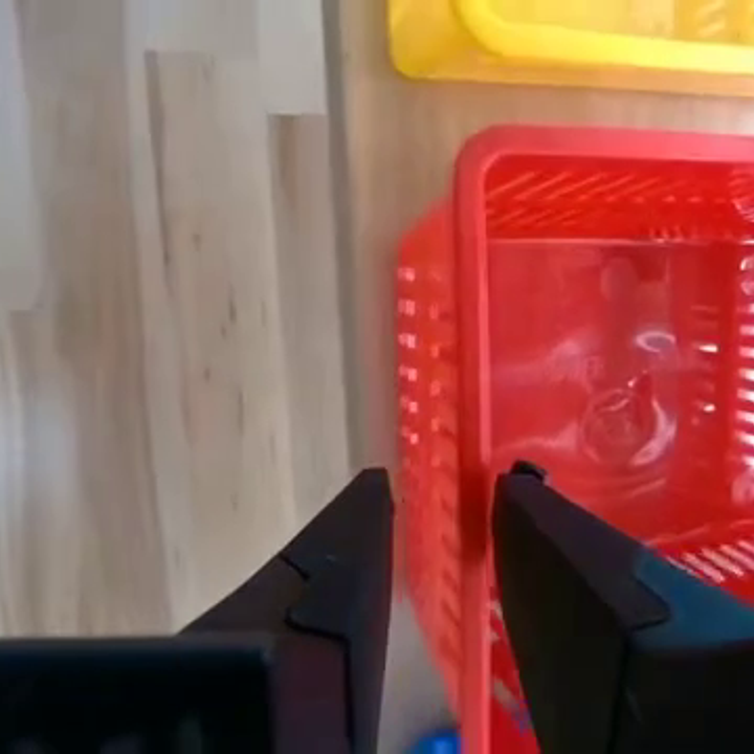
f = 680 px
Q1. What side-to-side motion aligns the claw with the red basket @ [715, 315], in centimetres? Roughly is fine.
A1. 9 cm right

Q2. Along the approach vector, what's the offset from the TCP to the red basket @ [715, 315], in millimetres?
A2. 105 mm

